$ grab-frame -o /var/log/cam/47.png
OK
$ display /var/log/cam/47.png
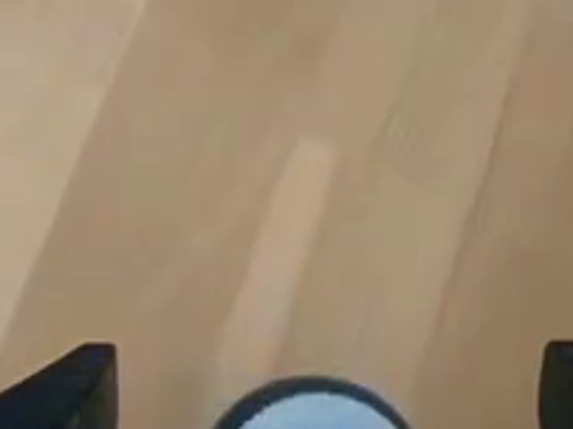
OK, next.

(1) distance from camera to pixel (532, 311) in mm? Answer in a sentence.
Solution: Pixel (532, 311) sits 206mm from the camera.
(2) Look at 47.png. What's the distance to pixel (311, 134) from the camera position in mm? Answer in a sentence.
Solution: Pixel (311, 134) sits 216mm from the camera.
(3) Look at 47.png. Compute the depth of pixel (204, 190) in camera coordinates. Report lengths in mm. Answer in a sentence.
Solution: The distance between the lens and pixel (204, 190) is 212mm.
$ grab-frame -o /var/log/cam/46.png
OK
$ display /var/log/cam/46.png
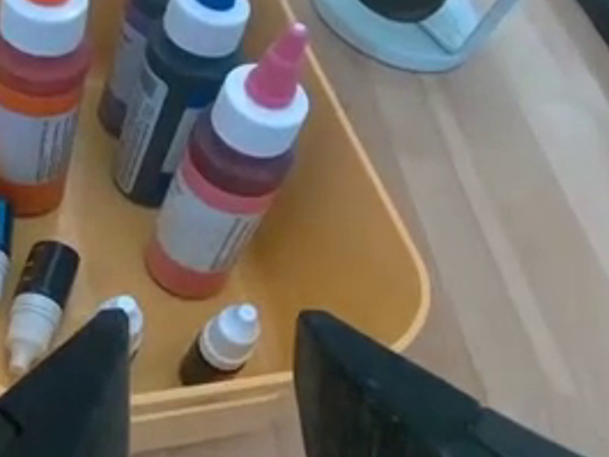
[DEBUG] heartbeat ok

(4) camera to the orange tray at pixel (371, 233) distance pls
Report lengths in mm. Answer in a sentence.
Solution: The picture puts the orange tray at pixel (371, 233) at a depth of 253mm.
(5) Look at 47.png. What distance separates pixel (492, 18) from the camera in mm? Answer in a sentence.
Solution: From where the picture was taken, pixel (492, 18) is about 225mm away.
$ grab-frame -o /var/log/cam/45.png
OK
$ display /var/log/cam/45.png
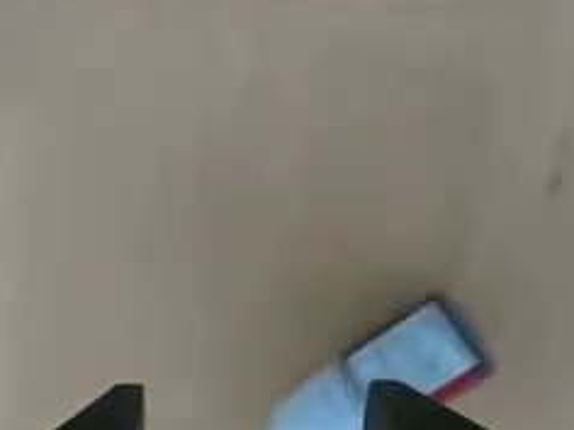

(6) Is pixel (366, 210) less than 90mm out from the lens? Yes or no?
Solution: no
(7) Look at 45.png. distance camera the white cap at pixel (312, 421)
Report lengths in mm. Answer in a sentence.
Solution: Measured from the camera, the white cap at pixel (312, 421) is 166mm away.
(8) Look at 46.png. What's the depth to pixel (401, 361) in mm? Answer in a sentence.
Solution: Pixel (401, 361) appears at a camera distance of 88mm.
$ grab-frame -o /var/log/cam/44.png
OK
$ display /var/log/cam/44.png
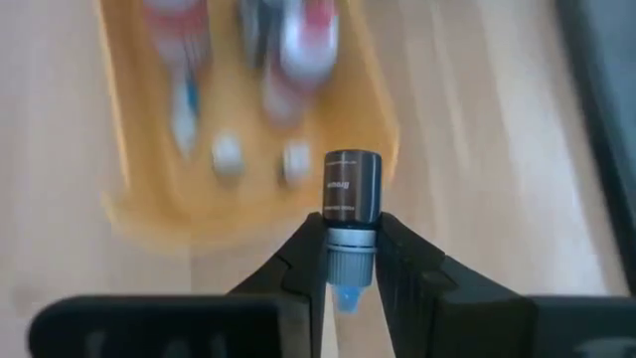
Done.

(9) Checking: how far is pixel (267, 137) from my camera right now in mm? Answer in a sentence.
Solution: The camera depth at pixel (267, 137) is 237mm.
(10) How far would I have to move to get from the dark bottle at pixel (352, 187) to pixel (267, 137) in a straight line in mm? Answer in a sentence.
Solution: The actual distance between the dark bottle at pixel (352, 187) and pixel (267, 137) is close to 155mm.
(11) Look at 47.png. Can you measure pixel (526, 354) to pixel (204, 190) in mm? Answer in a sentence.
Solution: The direct distance between pixel (526, 354) and pixel (204, 190) works out to 81mm.
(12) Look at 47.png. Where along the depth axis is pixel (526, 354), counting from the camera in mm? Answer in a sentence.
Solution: The distance from the camera to pixel (526, 354) is 203mm.
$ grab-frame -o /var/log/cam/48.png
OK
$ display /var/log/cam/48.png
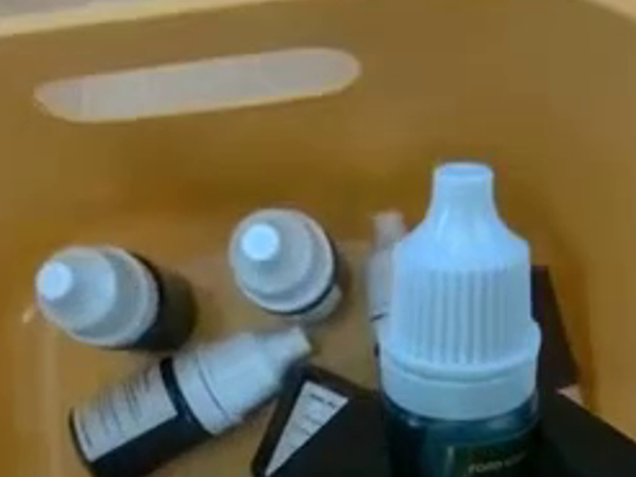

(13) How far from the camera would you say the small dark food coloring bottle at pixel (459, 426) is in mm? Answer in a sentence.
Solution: The z-distance from the camera to the small dark food coloring bottle at pixel (459, 426) is 85mm.
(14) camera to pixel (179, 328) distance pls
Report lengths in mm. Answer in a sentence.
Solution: Relative to the camera, pixel (179, 328) sits at a depth of 159mm.
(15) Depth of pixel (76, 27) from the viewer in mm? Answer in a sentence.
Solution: Relative to the camera, pixel (76, 27) sits at a depth of 104mm.
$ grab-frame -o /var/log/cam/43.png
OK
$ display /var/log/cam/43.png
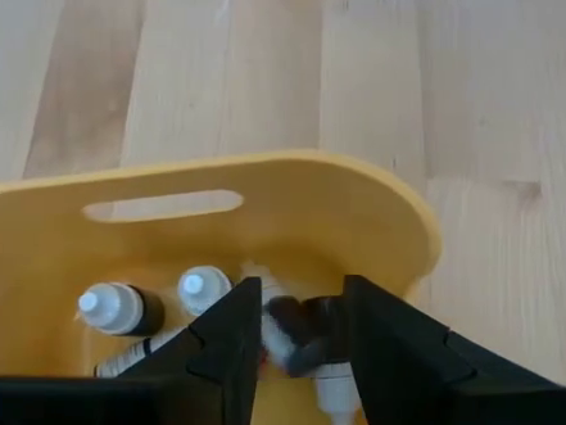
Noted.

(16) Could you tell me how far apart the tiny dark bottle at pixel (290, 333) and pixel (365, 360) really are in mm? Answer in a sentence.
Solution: The distance separating the tiny dark bottle at pixel (290, 333) and pixel (365, 360) is roughly 50mm.
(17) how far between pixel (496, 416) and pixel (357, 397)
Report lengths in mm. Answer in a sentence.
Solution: The distance separating pixel (496, 416) and pixel (357, 397) is roughly 102mm.
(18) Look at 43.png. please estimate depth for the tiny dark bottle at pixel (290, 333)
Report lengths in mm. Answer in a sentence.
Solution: Seen from the camera, the tiny dark bottle at pixel (290, 333) lies at a depth of 136mm.
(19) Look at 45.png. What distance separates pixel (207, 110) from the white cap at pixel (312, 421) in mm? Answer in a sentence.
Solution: The real-world distance between pixel (207, 110) and the white cap at pixel (312, 421) is approximately 69mm.
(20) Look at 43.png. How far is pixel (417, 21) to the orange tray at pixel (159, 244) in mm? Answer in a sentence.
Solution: Pixel (417, 21) and the orange tray at pixel (159, 244) are 159mm apart.
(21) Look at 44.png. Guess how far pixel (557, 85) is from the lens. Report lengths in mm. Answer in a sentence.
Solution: Pixel (557, 85) appears at a camera distance of 331mm.
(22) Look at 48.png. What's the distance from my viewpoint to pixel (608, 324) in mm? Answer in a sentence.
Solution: From where the picture was taken, pixel (608, 324) is about 148mm away.
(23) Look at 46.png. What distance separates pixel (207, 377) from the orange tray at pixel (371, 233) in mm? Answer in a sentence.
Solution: Pixel (207, 377) and the orange tray at pixel (371, 233) sit about 76mm from each other.
